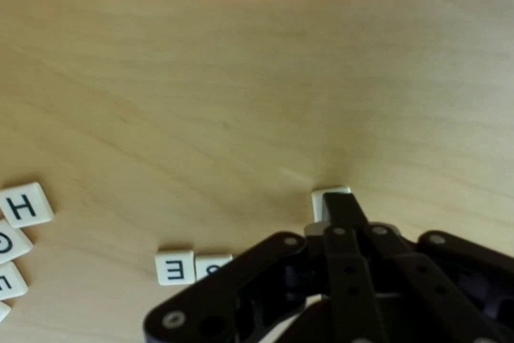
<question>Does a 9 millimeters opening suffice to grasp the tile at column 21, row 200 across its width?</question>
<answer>No</answer>
